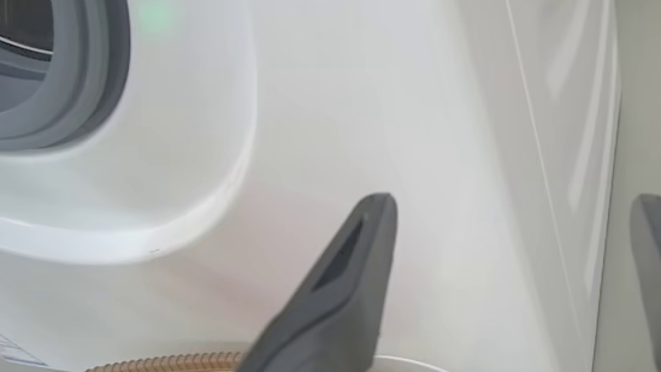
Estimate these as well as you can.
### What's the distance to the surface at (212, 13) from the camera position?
Relative to the camera, the surface at (212, 13) sits at a depth of 234mm.

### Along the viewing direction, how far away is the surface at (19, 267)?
The depth of the surface at (19, 267) is 475mm.

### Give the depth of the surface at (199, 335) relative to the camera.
Looking through the camera, the surface at (199, 335) is about 452mm away.

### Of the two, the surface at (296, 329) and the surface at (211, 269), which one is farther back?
Of the two, the surface at (296, 329) and the surface at (211, 269), the farther is the surface at (211, 269).

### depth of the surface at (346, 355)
The camera sees the surface at (346, 355) at a depth of 82mm.

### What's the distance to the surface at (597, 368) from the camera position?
The picture puts the surface at (597, 368) at a depth of 425mm.

